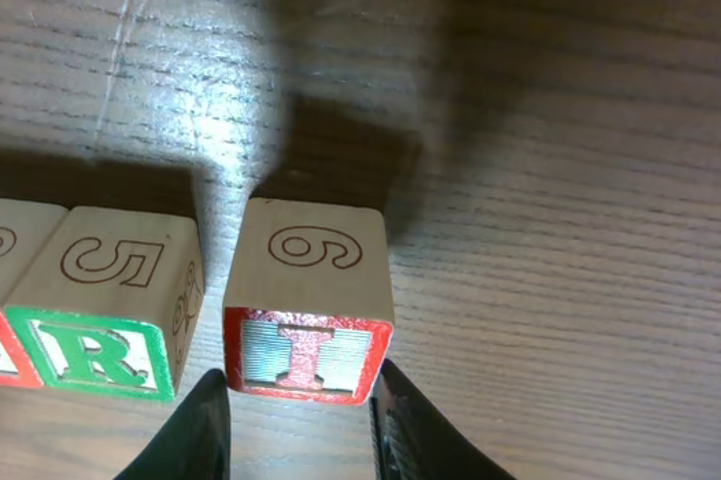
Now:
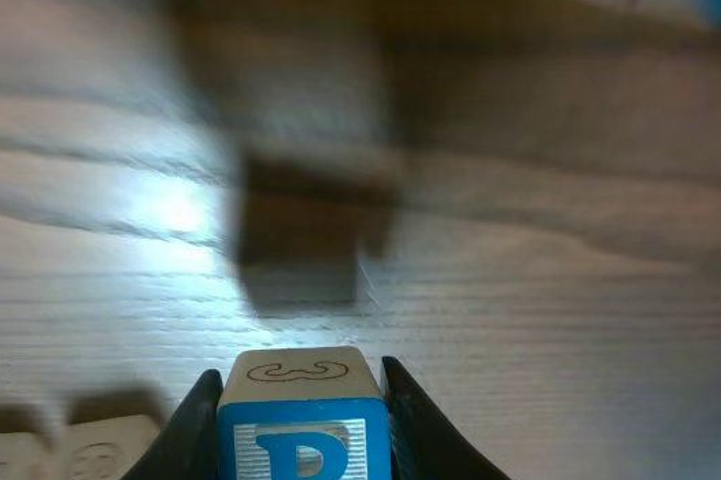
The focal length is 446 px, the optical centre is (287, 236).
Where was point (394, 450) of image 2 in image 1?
on the gripper
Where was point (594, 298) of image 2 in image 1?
out of view
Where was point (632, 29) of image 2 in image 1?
out of view
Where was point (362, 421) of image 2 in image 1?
moved
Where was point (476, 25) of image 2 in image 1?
out of view
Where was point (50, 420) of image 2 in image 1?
[224, 200]
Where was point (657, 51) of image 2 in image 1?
out of view
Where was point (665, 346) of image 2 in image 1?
out of view
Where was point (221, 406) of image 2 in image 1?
on the gripper
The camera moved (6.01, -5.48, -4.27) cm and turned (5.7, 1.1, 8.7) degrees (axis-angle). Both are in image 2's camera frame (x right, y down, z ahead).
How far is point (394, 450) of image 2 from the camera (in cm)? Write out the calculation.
Same point in image 1: it moves with the camera, so can't triangulate
Depth ≈ 7.2 cm
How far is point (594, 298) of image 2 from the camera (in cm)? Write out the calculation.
Same point in image 1: out of view, so can't triangulate
Depth ≈ 11.5 cm
